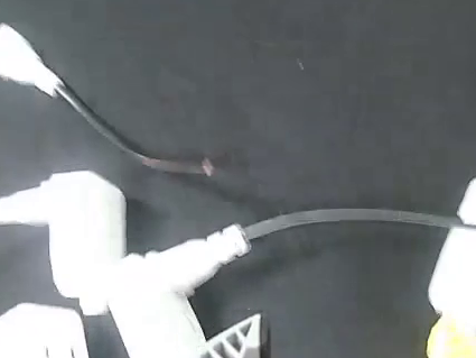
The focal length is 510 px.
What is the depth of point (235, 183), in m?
0.23
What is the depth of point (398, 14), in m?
0.23
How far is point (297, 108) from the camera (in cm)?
22.6
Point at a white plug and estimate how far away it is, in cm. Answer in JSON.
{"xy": [8, 54], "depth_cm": 26.5}
